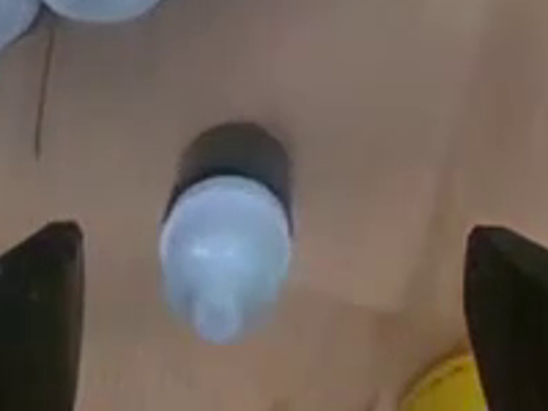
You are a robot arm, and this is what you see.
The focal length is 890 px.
Q: How far does pixel (x=69, y=368) lie from the point of view of this shot? Round it. Answer in a sentence.
A: It's about 4 inches away.
Q: please estimate depth for pixel (x=530, y=108)
Round it. Answer in a sentence.
A: I'd estimate 6 inches.
Q: How far into the scene is pixel (x=379, y=23), counting from the camera? Round it. Answer in a sentence.
A: It's about 5 inches away.
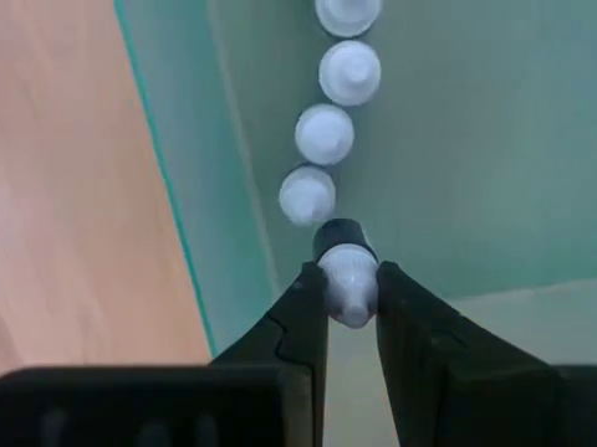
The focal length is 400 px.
Q: How far does pixel (x=188, y=206) lie from the point of view of this shot? Round it. Answer in a sentence.
A: It's about 6 inches away.
Q: please estimate depth for pixel (x=384, y=58)
Round it. Answer in a sentence.
A: I'd estimate 6 inches.
Q: How far into the scene is pixel (x=481, y=92), counting from the camera? Round it. Answer in a sentence.
A: It's about 6 inches away.
